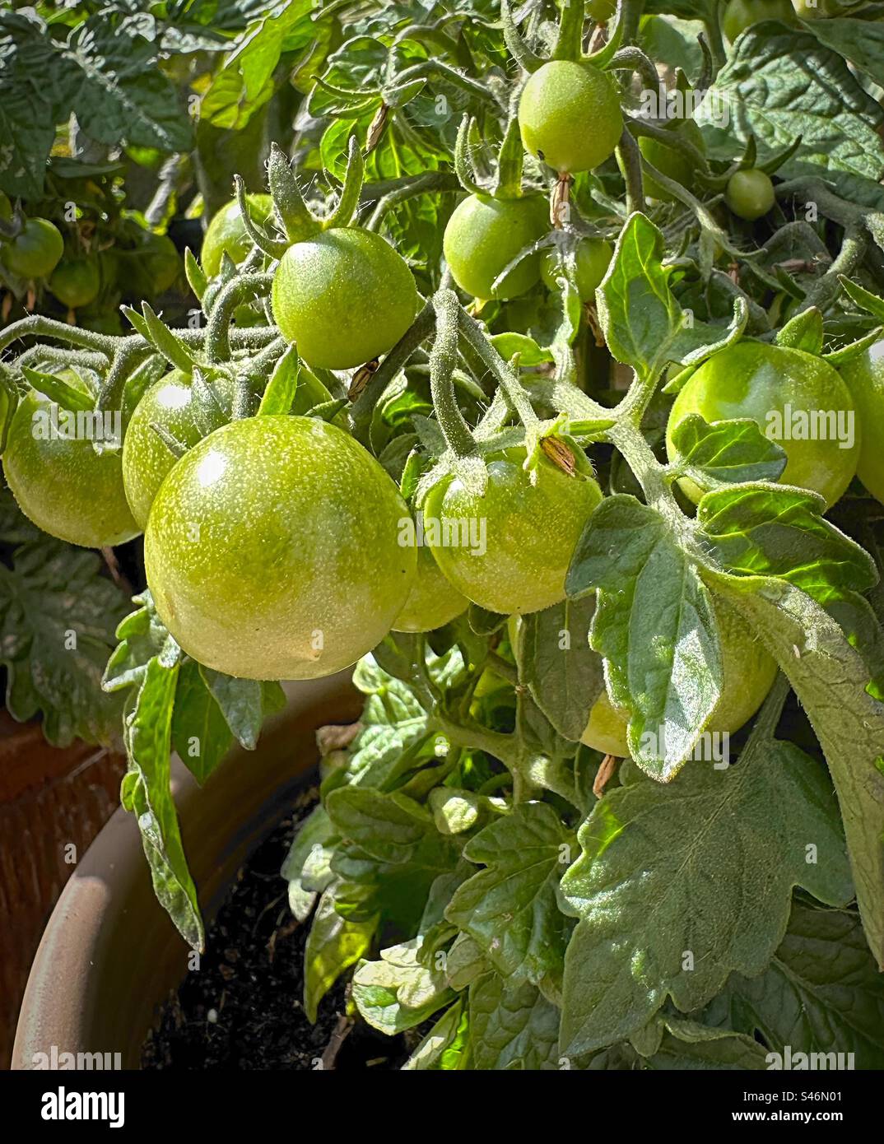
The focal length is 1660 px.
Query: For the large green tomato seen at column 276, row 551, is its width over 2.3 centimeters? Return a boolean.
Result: true
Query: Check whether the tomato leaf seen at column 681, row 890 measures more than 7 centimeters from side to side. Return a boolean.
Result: false
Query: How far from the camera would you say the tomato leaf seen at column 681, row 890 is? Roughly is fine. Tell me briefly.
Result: Depth: 39 centimeters.
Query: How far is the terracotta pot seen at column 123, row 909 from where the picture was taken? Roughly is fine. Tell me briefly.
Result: Maybe 57 centimeters.
